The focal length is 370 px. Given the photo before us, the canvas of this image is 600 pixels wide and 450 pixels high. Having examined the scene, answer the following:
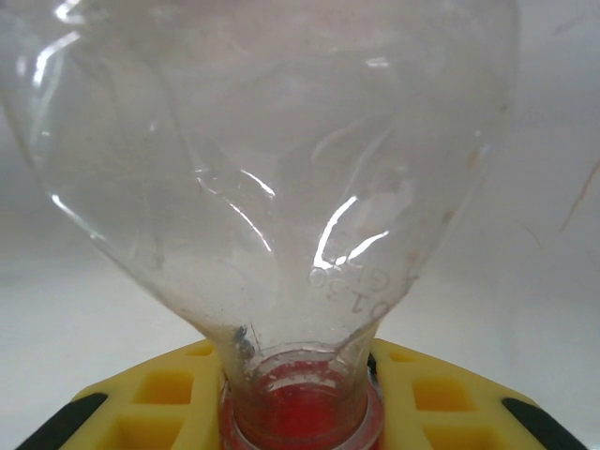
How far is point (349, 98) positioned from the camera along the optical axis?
18.0 cm

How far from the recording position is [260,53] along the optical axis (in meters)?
0.20

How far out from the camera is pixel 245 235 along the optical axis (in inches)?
7.78

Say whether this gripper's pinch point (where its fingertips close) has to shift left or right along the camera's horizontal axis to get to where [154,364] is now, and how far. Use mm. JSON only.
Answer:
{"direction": "left", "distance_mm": 29}

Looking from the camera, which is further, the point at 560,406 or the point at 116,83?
the point at 116,83

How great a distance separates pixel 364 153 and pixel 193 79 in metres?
0.12

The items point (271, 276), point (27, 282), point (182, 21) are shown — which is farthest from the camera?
point (27, 282)

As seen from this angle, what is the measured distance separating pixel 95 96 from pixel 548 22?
0.26 metres

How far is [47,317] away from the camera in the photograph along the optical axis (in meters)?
0.25

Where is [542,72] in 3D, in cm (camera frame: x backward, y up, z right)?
(-14.7, 6.1, 9.8)

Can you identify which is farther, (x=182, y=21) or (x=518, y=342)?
(x=182, y=21)

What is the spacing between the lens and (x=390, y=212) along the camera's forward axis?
0.558 feet

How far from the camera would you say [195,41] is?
219 mm

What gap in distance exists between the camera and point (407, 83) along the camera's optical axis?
0.17m

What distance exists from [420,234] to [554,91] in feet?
0.25

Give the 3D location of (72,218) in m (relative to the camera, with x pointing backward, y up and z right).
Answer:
(-0.248, 0.004, -0.153)

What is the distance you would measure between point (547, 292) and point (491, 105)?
0.08 metres

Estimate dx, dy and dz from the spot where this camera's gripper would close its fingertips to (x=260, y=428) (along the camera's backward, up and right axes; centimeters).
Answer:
(3.6, 0.1, -0.7)

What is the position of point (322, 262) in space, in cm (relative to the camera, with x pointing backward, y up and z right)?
(-18.1, -1.9, 1.2)

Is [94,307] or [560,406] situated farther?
[94,307]

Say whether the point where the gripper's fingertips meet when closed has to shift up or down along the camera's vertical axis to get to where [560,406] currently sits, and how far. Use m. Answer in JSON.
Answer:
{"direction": "down", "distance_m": 0.034}

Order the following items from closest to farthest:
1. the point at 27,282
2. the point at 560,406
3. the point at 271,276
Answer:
the point at 560,406 < the point at 271,276 < the point at 27,282

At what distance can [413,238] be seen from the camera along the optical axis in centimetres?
16.5

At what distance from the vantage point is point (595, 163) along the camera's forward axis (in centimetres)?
13.8

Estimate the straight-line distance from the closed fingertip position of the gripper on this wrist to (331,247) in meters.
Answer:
0.09

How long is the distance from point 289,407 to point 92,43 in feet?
0.93

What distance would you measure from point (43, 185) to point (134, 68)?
10.9 centimetres
